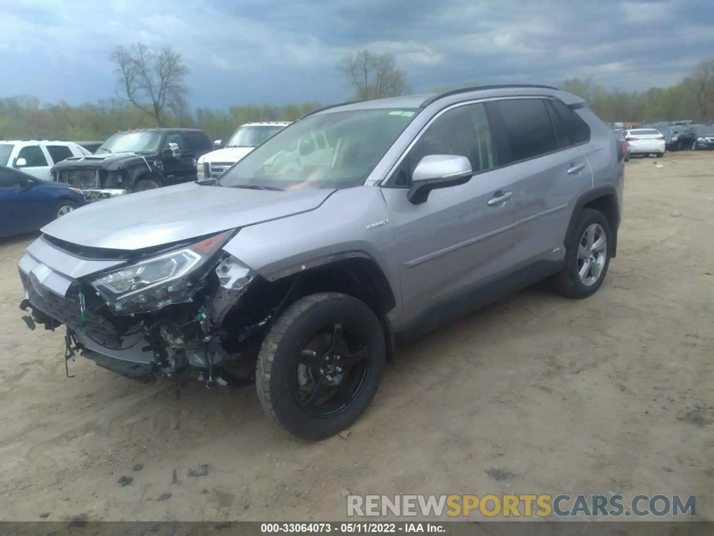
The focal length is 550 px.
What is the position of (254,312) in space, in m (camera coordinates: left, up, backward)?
(0.55, -0.24, -2.92)

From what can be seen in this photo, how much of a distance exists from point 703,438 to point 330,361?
6.81 ft

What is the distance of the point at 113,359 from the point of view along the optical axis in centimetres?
299

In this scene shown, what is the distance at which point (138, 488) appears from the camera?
2805 mm

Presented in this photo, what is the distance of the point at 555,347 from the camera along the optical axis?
4.17m

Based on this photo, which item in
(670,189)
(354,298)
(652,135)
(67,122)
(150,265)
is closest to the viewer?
(150,265)

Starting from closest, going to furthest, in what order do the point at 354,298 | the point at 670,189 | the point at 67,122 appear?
the point at 354,298, the point at 670,189, the point at 67,122

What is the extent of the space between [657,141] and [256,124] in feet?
69.6

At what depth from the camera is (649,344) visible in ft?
13.7

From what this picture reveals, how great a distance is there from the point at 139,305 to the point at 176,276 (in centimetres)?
21

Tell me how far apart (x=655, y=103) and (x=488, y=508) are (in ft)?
258

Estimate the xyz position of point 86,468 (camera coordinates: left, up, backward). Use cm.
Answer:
(147, -109, -298)

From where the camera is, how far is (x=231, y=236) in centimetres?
269

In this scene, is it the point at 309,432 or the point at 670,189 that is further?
the point at 670,189

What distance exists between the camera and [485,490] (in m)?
2.66

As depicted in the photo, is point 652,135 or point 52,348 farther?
point 652,135

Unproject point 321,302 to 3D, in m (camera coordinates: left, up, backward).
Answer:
(0.19, -0.18, -2.90)

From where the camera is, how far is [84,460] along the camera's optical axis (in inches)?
120

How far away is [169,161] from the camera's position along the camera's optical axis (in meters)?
12.5

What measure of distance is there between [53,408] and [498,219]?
3.25 m

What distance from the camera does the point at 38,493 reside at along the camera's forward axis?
2793 millimetres

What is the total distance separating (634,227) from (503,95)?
5.20 metres

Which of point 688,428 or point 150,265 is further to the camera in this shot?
point 688,428
